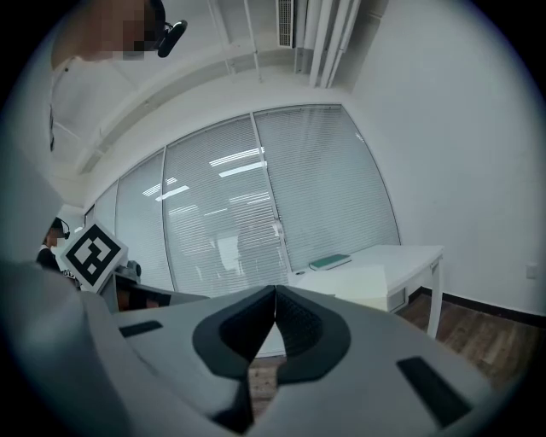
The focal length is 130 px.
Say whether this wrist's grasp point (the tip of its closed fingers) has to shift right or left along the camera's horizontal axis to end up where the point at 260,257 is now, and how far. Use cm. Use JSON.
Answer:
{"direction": "left", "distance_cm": 10.0}

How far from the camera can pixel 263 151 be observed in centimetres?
111.9

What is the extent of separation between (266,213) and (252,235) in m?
0.21

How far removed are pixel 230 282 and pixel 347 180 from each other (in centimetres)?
132.2

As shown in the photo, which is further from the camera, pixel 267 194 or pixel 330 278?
pixel 267 194

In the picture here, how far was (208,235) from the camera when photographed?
103.8 centimetres

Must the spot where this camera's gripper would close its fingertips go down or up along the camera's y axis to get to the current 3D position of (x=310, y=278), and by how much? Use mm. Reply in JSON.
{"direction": "down", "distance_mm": 204}

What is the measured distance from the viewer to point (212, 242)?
102.8 cm

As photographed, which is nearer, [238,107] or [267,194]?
[267,194]

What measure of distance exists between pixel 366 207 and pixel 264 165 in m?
0.96

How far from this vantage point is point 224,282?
975 mm

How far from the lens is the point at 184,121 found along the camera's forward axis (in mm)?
1265

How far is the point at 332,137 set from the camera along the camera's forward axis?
1.10 m

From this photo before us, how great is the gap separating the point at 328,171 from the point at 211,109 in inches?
63.26

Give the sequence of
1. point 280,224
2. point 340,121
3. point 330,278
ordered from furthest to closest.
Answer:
point 340,121 > point 280,224 > point 330,278

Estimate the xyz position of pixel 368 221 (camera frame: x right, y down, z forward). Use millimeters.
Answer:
(811, 24, 966)

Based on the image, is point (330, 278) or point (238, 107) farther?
point (238, 107)

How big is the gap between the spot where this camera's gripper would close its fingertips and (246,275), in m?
0.98

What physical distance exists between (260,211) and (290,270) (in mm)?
523

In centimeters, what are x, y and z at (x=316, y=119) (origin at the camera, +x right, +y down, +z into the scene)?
(44.5, -106.4, 114.6)

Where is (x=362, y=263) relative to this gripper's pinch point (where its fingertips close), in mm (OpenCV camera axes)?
(532, 214, 559)

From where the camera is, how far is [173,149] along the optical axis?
3.992ft

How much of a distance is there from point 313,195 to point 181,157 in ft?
4.78

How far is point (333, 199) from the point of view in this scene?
101.4 centimetres

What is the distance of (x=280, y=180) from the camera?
1066 mm

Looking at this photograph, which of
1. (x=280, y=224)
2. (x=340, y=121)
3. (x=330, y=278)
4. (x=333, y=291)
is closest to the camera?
(x=333, y=291)

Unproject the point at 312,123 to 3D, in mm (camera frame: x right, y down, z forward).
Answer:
(398, -992, 1138)
